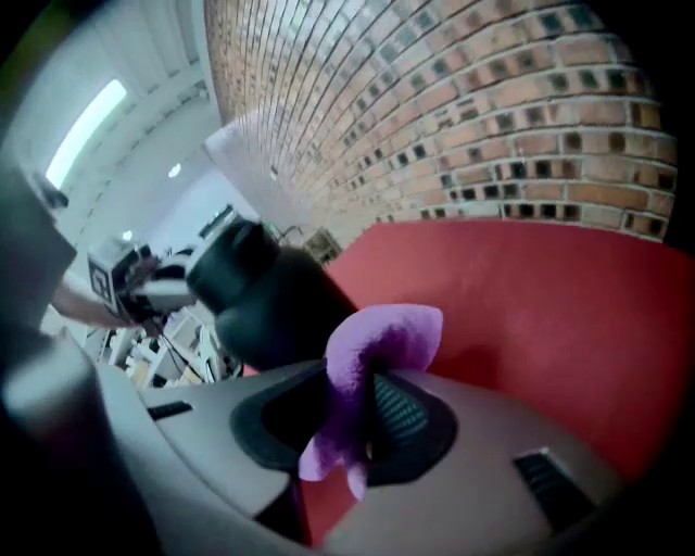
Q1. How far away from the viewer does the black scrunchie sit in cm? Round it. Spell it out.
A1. Black scrunchie not visible.

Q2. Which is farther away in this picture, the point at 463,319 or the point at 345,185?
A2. The point at 345,185.

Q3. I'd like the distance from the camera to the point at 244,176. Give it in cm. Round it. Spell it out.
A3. Two hundred fifty-one centimetres.

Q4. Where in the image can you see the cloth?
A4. 370,352

